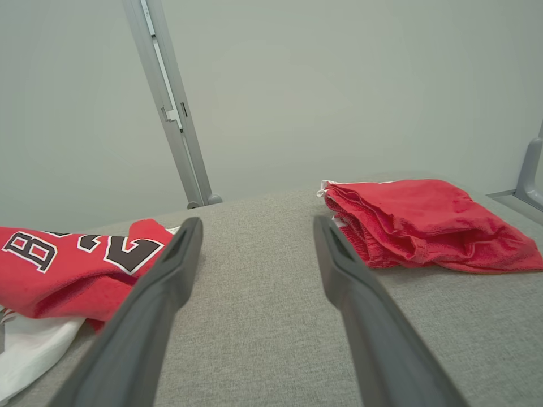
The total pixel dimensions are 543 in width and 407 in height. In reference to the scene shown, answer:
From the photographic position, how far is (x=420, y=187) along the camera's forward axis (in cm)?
34.8

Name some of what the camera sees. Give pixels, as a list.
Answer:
- garment (38, 260)

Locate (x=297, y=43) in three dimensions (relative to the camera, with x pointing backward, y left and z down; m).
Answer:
(-0.564, -0.051, -0.323)

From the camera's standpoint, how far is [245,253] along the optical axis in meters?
0.316

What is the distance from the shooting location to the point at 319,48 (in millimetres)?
574

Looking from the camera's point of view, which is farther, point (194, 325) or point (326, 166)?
point (326, 166)

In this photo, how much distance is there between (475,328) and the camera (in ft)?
0.719

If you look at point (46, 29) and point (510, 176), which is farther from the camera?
point (510, 176)

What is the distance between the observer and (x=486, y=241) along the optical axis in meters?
0.261

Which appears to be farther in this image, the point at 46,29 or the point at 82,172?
the point at 82,172

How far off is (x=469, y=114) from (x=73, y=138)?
0.943 metres

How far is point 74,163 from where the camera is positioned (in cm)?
61.8

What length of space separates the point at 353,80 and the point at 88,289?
61.8cm

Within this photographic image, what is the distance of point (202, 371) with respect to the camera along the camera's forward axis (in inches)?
8.12

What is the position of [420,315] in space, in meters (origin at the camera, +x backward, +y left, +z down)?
(-0.232, -0.119, 0.090)

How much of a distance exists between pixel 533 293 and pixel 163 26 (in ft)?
2.150

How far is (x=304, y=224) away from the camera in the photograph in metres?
0.357

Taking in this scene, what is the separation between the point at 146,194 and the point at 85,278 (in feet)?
1.621
